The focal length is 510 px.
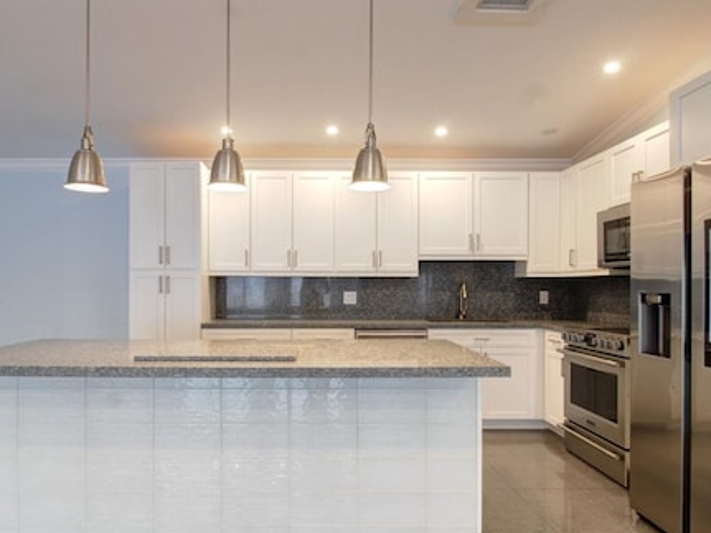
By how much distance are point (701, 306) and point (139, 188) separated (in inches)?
149

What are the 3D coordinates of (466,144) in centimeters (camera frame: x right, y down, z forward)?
(96, -107, 473)

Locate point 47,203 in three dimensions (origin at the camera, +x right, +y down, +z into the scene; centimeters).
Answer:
(-303, -61, 483)

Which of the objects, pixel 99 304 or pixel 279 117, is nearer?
pixel 279 117

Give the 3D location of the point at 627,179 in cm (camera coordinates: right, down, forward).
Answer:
(185, -59, 374)

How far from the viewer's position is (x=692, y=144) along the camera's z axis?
2.73 metres

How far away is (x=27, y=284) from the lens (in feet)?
15.7

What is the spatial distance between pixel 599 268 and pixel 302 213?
2.38 metres

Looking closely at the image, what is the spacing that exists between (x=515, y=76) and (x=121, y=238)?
372 centimetres

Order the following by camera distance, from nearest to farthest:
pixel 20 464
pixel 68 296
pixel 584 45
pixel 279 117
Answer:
pixel 20 464 < pixel 584 45 < pixel 279 117 < pixel 68 296

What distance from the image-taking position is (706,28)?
3103mm

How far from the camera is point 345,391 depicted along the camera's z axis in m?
2.20

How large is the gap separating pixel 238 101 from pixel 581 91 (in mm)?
2397

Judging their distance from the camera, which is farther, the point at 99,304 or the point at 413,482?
the point at 99,304

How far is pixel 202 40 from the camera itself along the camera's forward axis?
2.92 metres

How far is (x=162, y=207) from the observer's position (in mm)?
4102

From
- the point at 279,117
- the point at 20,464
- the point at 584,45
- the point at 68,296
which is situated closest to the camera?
the point at 20,464

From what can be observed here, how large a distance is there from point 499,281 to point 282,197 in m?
2.22

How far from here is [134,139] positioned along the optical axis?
4.36m

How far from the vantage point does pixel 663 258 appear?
256cm

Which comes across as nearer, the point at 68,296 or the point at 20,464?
the point at 20,464

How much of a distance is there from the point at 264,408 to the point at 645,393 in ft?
6.26

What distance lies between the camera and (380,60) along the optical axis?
10.6 ft
